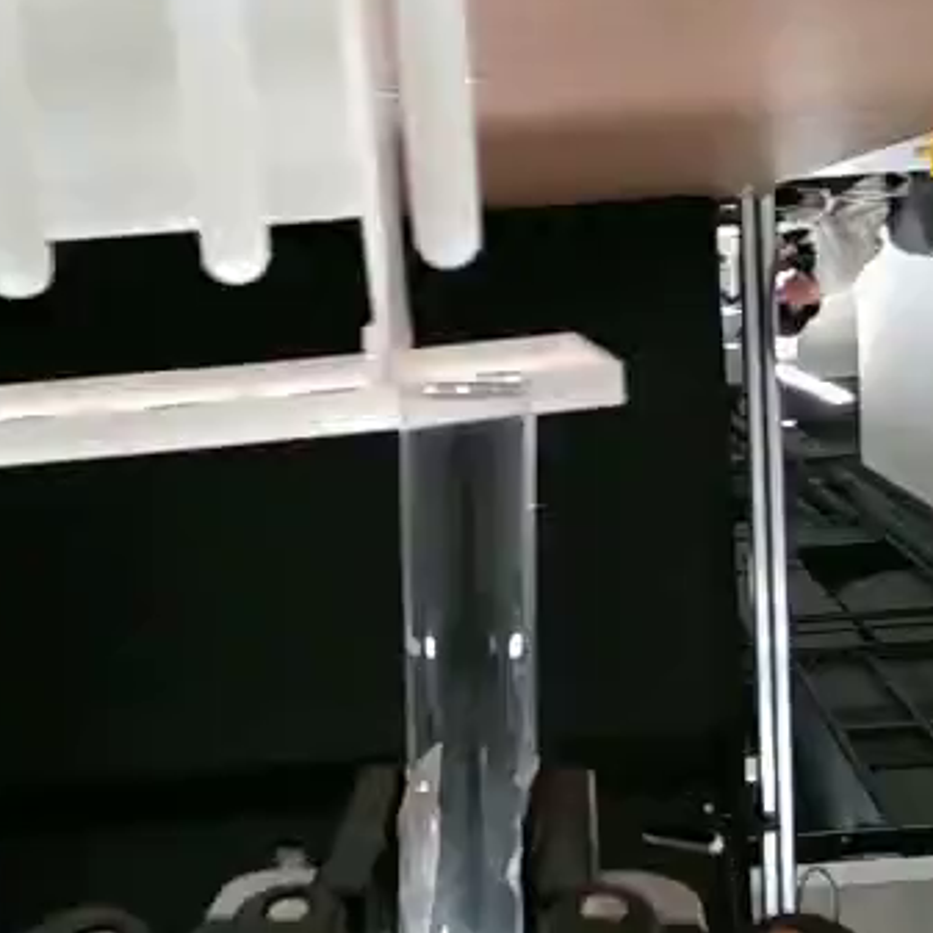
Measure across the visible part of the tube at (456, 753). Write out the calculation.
Actual size ≈ 1.7 cm
Edge pixels: (408, 753), (535, 753)
Size in pixels = 535 - 408 = 127 px
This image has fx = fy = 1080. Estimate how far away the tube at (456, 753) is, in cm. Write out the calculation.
Depth = focal length × actual size / size in pixels = 1080 × 1.7 / 127 = 14.5 cm
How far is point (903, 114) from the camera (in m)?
0.66
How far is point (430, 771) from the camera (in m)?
0.14
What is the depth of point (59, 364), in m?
1.38
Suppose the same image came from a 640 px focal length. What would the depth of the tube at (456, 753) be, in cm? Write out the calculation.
Depth = focal length × actual size / size in pixels = 640 × 1.7 / 127 = 8.6 cm
